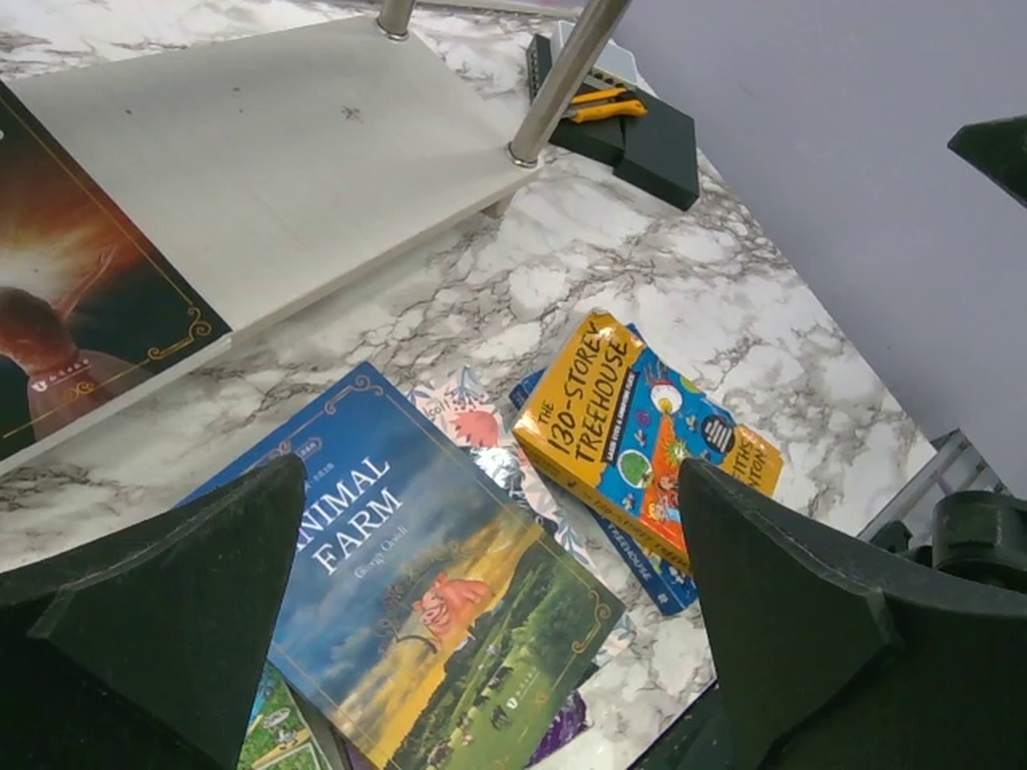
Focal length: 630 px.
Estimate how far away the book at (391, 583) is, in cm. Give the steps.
Actual span ≈ 20.7 cm
Edge pixels: (251, 450), (546, 729)
Apparent span = √((546 - 251)² + (729 - 450)²) = 406 px
Depth = focal length · actual span / apparent span = 630 · 20.7 / 406 = 32.1 cm
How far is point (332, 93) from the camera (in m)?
0.464
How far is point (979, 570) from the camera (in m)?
0.428
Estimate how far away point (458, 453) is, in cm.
36.4
